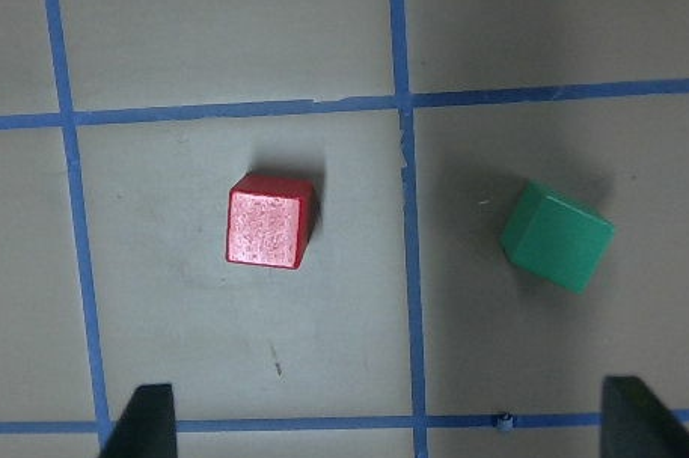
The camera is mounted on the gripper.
(1) Knock the red block at 269,216 into the green cube at 557,238: which way does the green cube at 557,238 go on camera, right or left?
Solution: right
(2) Reading this photo left to right like a line of text, which comes first, the red block at 269,216 or the green cube at 557,238?
Solution: the red block
